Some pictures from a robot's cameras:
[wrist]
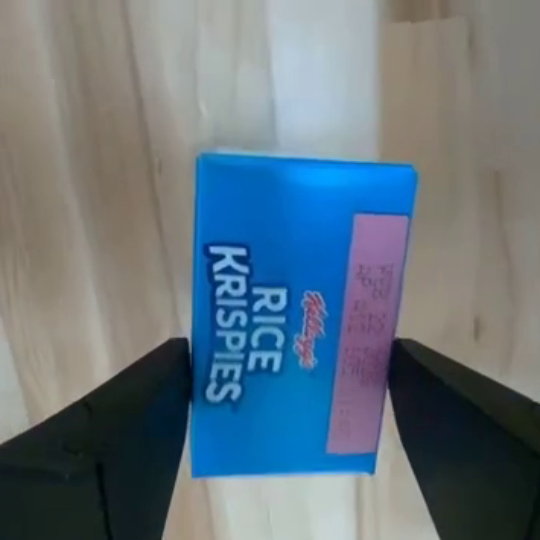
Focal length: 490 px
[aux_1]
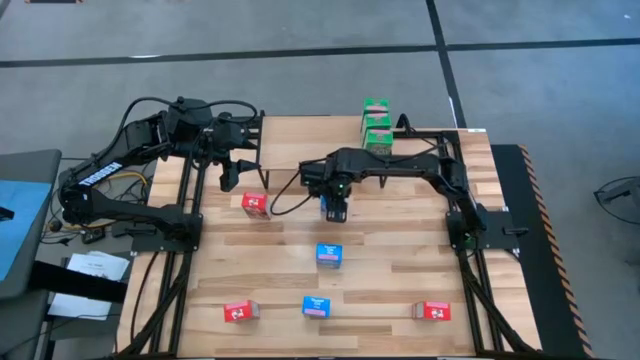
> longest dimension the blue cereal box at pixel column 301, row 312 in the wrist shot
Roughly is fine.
around 7 centimeters
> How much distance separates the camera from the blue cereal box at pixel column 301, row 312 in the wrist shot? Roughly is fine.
around 10 centimeters
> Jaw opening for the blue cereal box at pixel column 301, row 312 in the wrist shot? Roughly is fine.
around 4 centimeters
